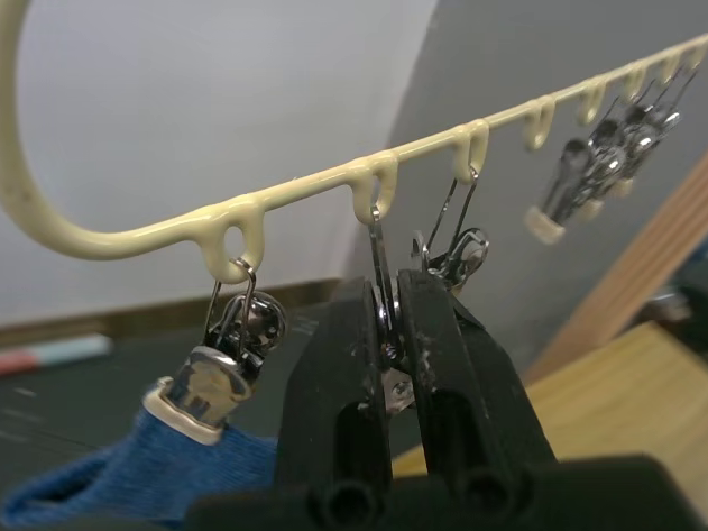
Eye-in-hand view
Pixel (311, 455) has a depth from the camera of six centimetres.
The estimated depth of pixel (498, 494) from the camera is five centimetres.
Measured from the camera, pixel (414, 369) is seven centimetres away.
